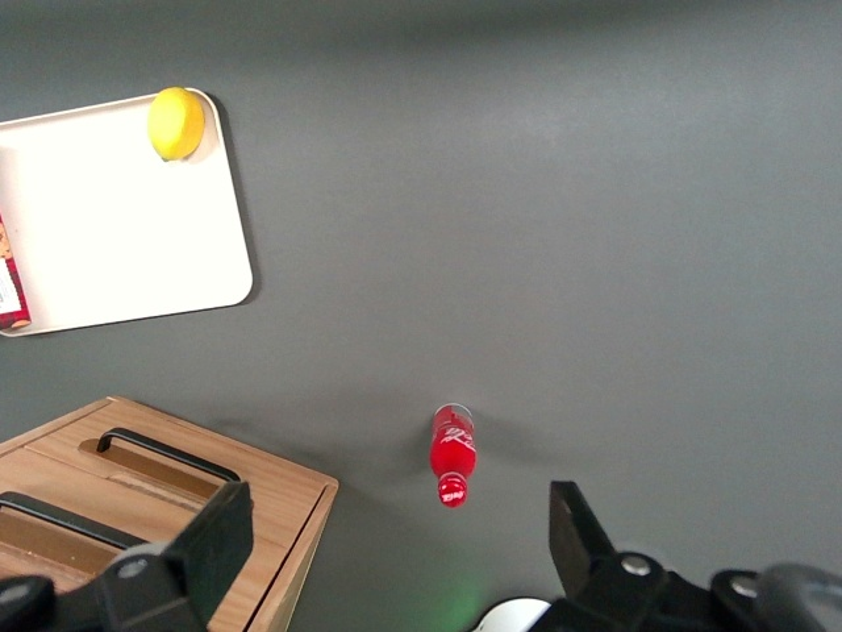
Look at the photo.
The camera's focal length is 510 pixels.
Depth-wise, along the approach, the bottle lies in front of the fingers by thirty-seven centimetres.
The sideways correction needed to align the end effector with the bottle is three centimetres right.
